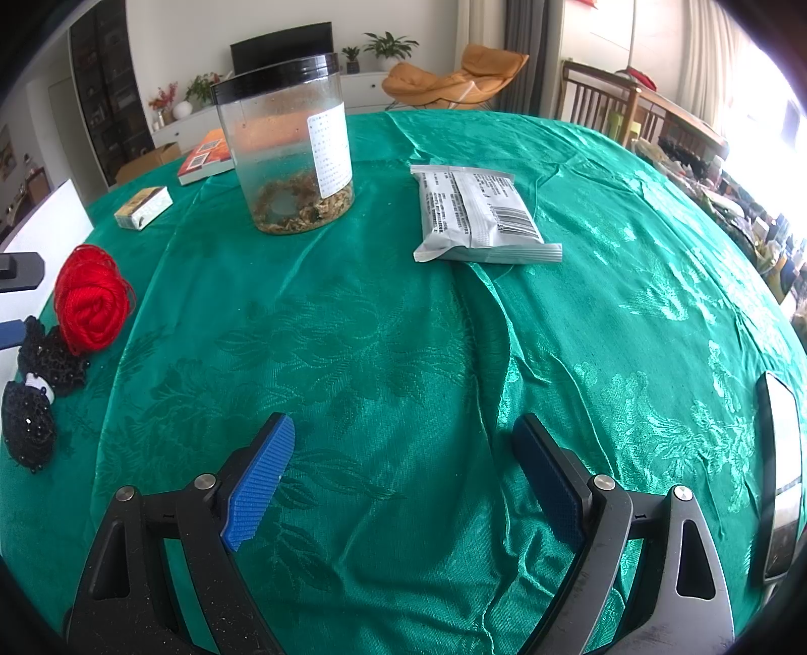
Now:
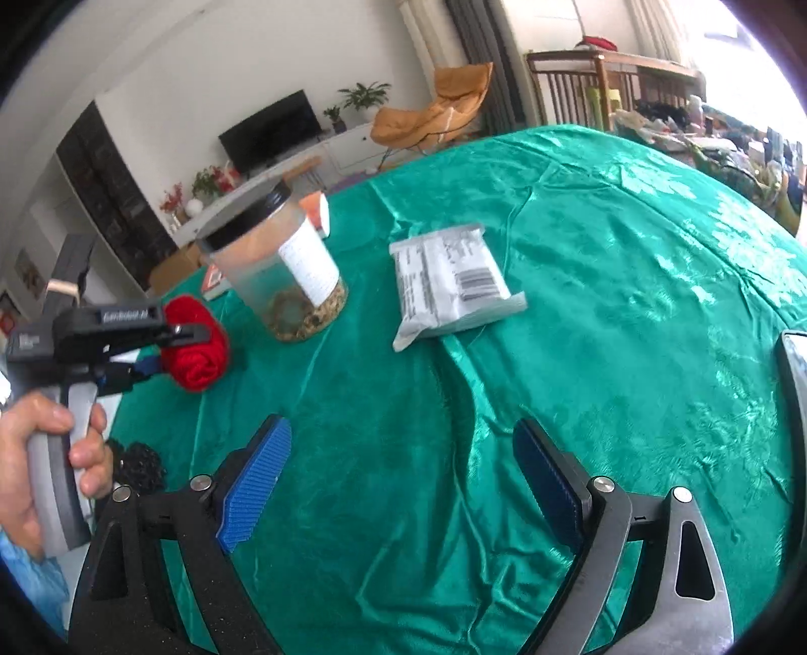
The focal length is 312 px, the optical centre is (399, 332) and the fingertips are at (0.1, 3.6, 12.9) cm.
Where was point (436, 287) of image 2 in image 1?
[472, 211]
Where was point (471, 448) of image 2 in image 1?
[503, 388]
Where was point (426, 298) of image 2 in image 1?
[459, 218]
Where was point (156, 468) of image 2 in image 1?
[77, 361]
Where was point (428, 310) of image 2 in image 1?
[461, 229]
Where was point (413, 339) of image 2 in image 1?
[439, 255]
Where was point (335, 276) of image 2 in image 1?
[348, 175]
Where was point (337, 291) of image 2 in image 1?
[346, 191]
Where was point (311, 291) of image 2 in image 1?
[323, 179]
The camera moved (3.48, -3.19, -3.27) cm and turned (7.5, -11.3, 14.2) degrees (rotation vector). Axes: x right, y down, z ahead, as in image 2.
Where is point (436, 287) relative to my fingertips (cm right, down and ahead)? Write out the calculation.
Match in image 1: (472, 211)
Lens distortion: small
Without the rotation = (472, 211) rotated by (-7.5, 11.3, -14.2) degrees = (507, 228)
Disparity in x = 507 − 436 = 71 px
Pixels from centre = 507 − 399 = 108 px
Depth = (focal length × move right − pixels from centre × move ahead) ÷ disparity = (312 × 3.48 − 108 × (-3.27)) ÷ 71 = (1085.76 − (-353.16)) ÷ 71 = 1438.92 ÷ 71 = 20.3 cm
Right of the camera = (x − centre x) × depth ÷ focal length = (436 − 399) × 20.3 ÷ 312 = 2.4 cm
Down from the camera = (y − centre y) × depth ÷ focal length = (287 − 332) × 20.3 ÷ 312 = -2.9 cm
Offset = (right, down, depth) − fingertips = (2.4, -2.9, 20.3) − (0.1, 3.6, 12.9) = (2.3, -6.5, 7.4) cm
Between the fingers? no
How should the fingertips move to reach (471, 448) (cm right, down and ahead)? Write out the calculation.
Match in image 1: (503, 388)
Lens distortion: small
Without the rotation = (503, 388) rotated by (-7.5, 11.3, -14.2) degrees = (599, 399)
Disparity in x = 599 − 471 = 128 px
Pixels from centre = 599 − 399 = 200 px
Depth = (focal length × move right − pixels from centre × move ahead) ÷ disparity = (312 × 3.48 − 200 × (-3.27)) ÷ 128 = (1085.76 − (-654)) ÷ 128 = 1739.76 ÷ 128 = 13.6 cm
Right of the camera ≈ 3.4 cm
Down from the camera ≈ 5.4 cm
Offset = (right, down, depth) − fingertips = (3.4, 5.4, 13.6) − (0.1, 3.6, 12.9) = (3.3, 1.8, 0.7) cm
Between the fingers? no
